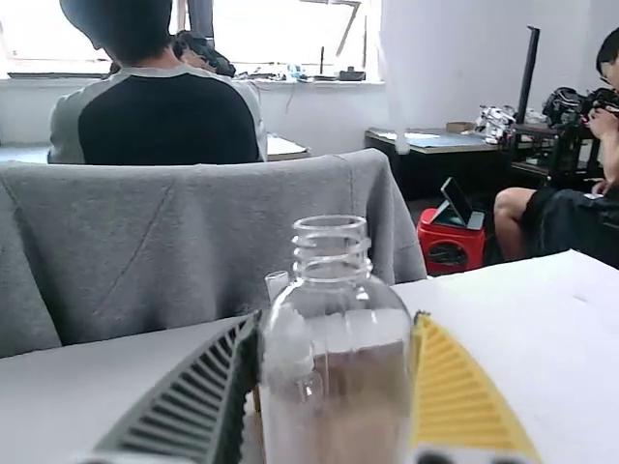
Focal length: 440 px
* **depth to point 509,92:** 2.44 m
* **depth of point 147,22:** 0.79 m
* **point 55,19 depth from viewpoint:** 2.01 m
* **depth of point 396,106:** 2.32 m
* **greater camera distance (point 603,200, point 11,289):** point 603,200
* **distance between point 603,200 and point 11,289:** 1.48 m
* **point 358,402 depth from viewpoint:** 0.11 m
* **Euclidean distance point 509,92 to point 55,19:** 2.33 m
